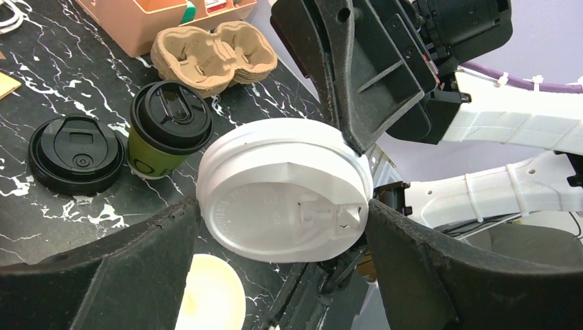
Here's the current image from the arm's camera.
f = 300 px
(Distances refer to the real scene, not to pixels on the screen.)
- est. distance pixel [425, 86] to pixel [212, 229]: 147 millimetres
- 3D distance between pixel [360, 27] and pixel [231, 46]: 403 millimetres
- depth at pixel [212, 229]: 142 millimetres
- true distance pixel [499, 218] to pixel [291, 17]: 404 millimetres
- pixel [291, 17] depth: 182 millimetres
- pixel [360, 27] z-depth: 169 millimetres
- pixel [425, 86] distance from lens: 177 millimetres
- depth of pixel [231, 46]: 523 millimetres
